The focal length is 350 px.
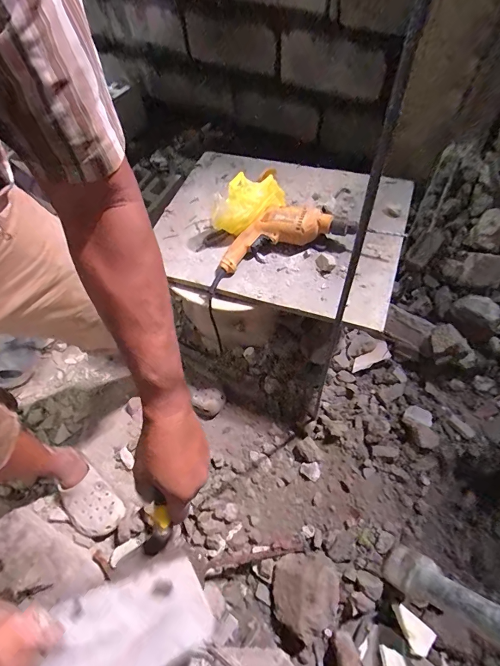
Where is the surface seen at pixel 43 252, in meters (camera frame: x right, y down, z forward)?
(-0.311, -0.121, 0.529)

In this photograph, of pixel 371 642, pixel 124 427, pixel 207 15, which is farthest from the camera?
pixel 207 15

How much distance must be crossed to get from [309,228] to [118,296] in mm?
572

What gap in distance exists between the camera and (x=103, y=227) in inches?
13.02

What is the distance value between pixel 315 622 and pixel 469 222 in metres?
1.120

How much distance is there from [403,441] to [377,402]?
11.9cm

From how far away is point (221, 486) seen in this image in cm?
92.3

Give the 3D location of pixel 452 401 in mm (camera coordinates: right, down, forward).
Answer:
(572, 194, 995)

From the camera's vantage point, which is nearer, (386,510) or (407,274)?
(386,510)

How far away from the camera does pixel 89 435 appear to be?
40.74 inches

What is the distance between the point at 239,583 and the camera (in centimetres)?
80.5

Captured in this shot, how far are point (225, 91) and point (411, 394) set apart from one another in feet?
4.642

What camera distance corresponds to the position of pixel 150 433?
0.357m

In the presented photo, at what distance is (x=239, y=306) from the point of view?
0.803 metres

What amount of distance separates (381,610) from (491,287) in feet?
3.091

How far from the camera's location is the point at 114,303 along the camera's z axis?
34.1 cm

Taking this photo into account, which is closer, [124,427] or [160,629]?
[160,629]

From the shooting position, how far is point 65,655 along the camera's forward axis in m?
0.324

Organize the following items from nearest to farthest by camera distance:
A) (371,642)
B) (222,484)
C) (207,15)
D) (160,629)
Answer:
(160,629)
(371,642)
(222,484)
(207,15)

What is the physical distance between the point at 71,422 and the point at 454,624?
1.064m

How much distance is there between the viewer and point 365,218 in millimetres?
387

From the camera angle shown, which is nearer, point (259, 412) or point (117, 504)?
point (117, 504)

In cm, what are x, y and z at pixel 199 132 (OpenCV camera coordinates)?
(-22.9, -91.6, 160.8)
